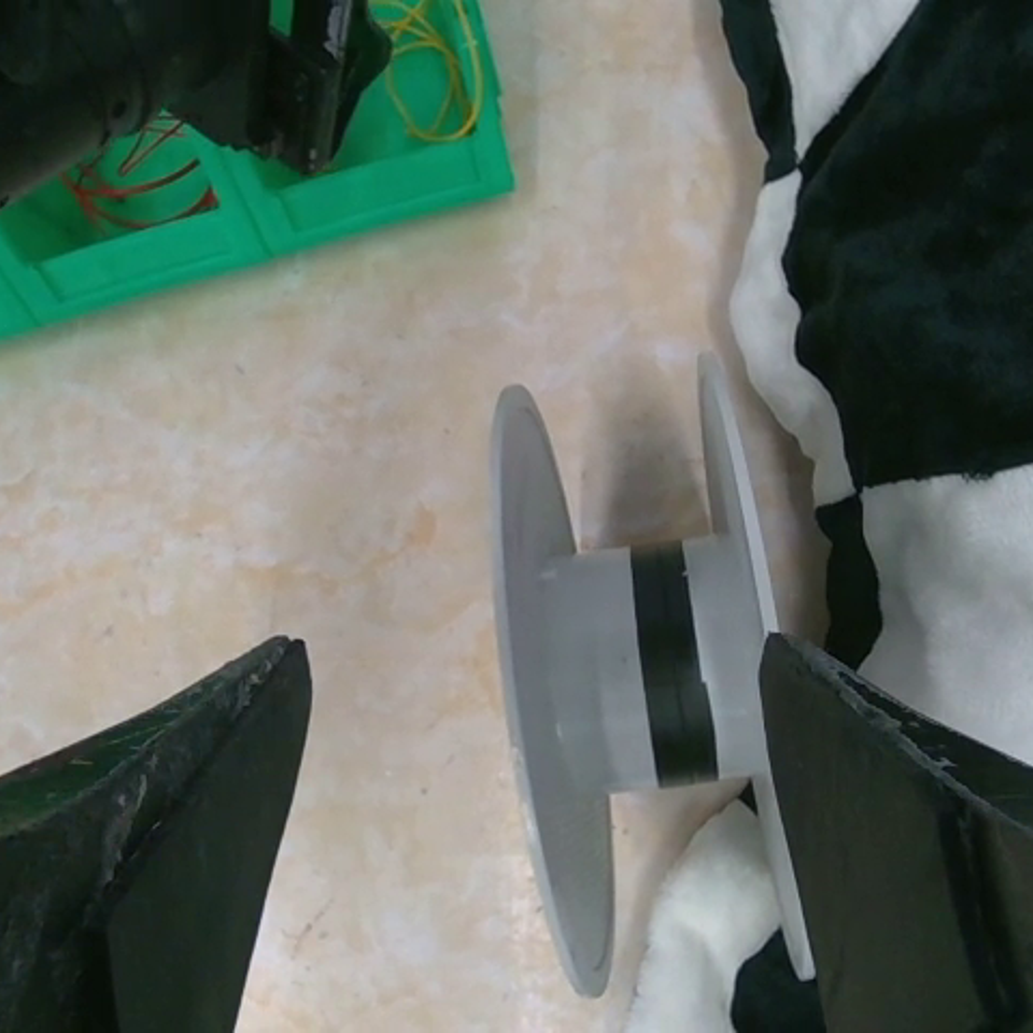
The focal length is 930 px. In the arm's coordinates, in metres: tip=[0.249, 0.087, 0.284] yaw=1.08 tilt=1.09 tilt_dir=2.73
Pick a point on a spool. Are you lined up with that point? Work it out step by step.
Spool: pixel (635, 625)
Where the gripper would land, going straight down: (606, 685)
Gap right in the picture ~ 0.008 m
Gap up in the picture ~ 0.018 m
Picture right, in the arm's axes = (cos(yaw), sin(yaw)) = (cos(1.08), sin(1.08)) = (0.471, 0.882)
Picture up, in the arm's axes = (-sin(yaw), cos(yaw)) = (-0.882, 0.471)
Move = gap right * picture right + gap up * picture up = 0.008 * (0.471, 0.882) + 0.018 * (-0.882, 0.471) = (-0.012, 0.016) m
New position = tip + move = (0.249, 0.087) + (-0.012, 0.016) = (0.237, 0.103) m
Length of the move = sqrt((-0.012)**2 + 0.016**2) = 0.02000 m
Lined up (within 0.02 m)? 0.02000 >= 0.02, so no
